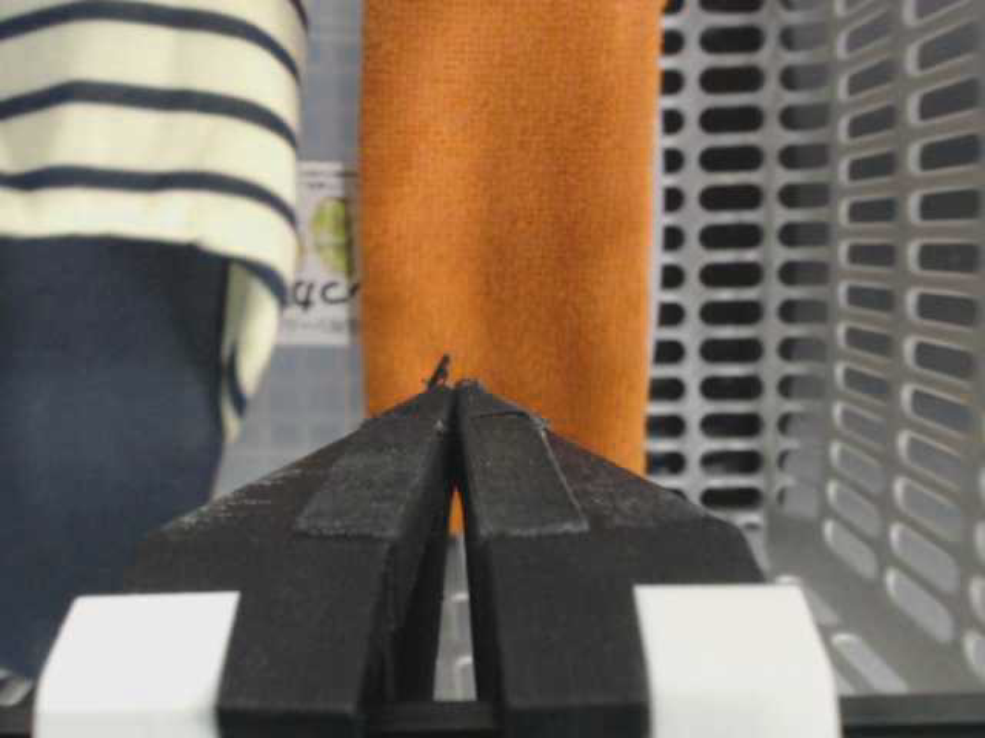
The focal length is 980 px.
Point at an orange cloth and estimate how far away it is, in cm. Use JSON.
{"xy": [511, 108], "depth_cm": 25.0}
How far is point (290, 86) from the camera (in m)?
0.242
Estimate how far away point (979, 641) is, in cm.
26.8
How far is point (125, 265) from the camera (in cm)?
26.8
